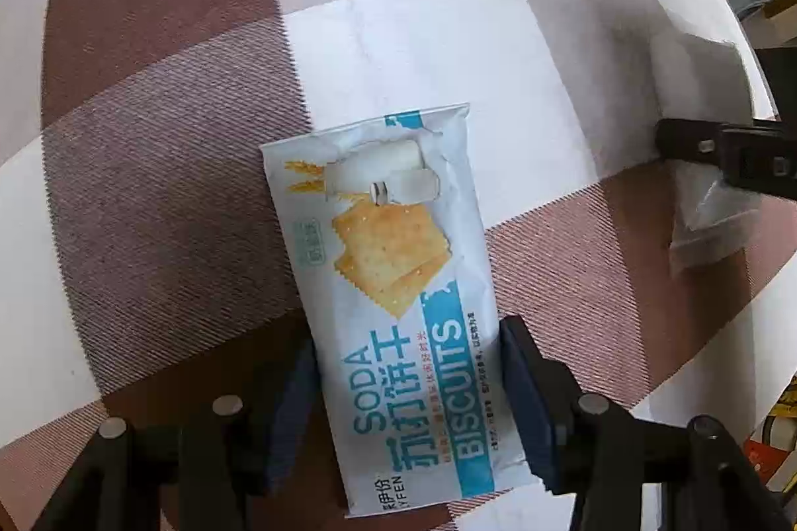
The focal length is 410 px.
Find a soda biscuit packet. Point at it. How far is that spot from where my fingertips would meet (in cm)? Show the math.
Where the fingertips would meet: pixel (411, 326), depth ≈ 13.1 cm
Soda biscuit packet: pixel (376, 204), depth ≈ 11.2 cm
Ahead = object depth − fingertip depth = 11.2 − 13.1 = -1.9 cm
Right of the fingertips ≈ -1.0 cm
Down from the fingertips ≈ -3.9 cm
Distance = √(ahead² + right² + down²) = √((-1.9)² + (-1.0)² + (-3.9)²) = 4.5 cm
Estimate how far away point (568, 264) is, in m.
0.132
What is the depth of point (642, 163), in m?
0.146
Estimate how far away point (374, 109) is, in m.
0.122
